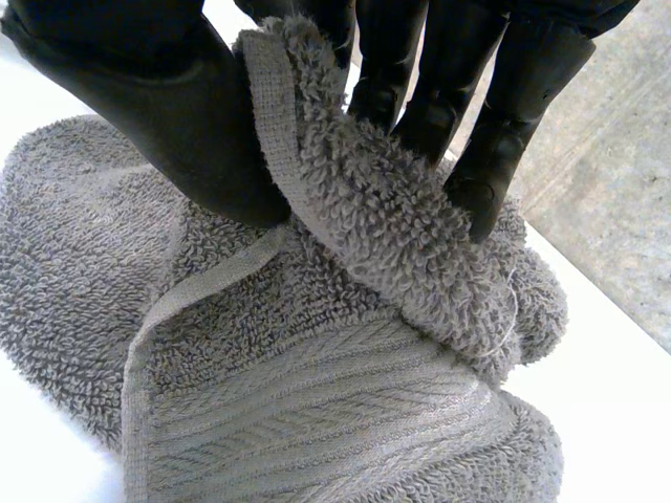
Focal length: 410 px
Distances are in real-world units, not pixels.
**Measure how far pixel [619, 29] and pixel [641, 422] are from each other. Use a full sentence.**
Measured point to point, pixel [619, 29] and pixel [641, 422] are 51.1 cm apart.

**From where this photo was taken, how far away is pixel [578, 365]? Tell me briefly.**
The z-distance from the camera to pixel [578, 365] is 43.4 cm.

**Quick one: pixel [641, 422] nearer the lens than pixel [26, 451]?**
no

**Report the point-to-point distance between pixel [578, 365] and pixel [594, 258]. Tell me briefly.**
distance from pixel [578, 365] to pixel [594, 258] is roughly 22.7 cm

